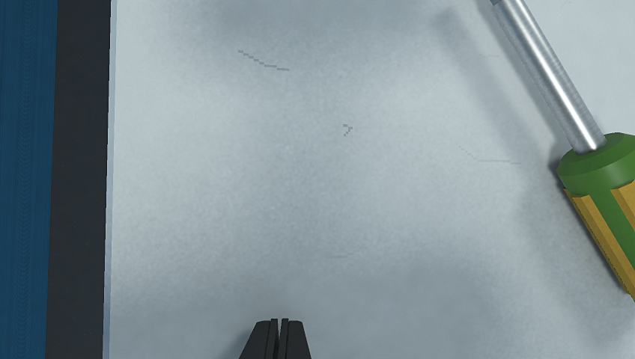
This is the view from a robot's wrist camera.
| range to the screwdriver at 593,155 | 11cm |
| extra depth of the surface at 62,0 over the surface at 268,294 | 70cm |
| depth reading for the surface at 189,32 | 11cm |
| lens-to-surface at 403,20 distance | 12cm |
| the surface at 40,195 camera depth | 73cm |
